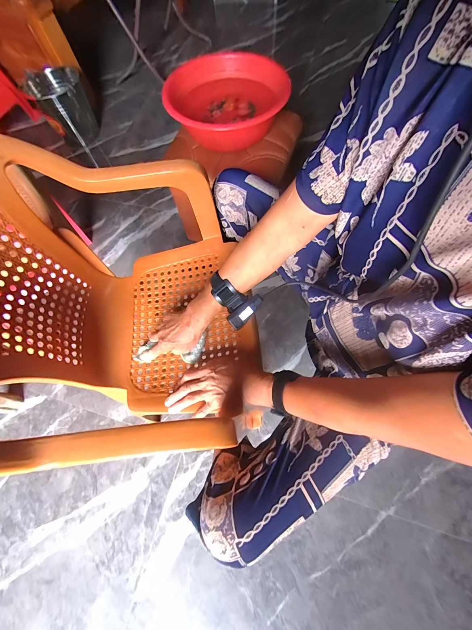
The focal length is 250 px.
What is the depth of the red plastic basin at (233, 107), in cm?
66.0
